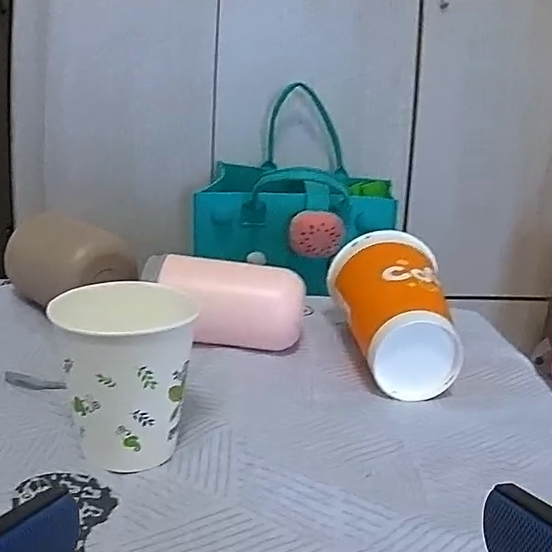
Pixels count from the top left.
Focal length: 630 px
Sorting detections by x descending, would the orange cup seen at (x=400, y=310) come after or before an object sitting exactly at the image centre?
before
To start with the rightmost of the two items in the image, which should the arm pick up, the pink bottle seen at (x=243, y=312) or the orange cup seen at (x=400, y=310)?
the orange cup
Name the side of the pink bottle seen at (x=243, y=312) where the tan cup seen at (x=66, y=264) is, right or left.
left
